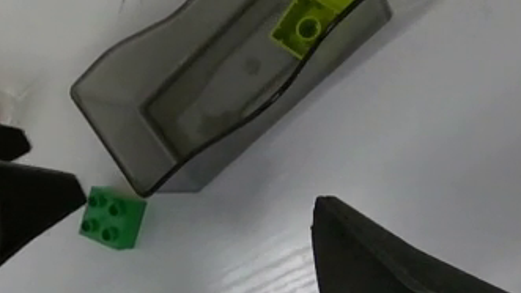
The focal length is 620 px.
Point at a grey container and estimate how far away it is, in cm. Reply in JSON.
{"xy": [180, 96], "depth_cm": 38.8}
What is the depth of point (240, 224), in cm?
36.1
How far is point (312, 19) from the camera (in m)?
0.334
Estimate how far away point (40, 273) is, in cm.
42.2
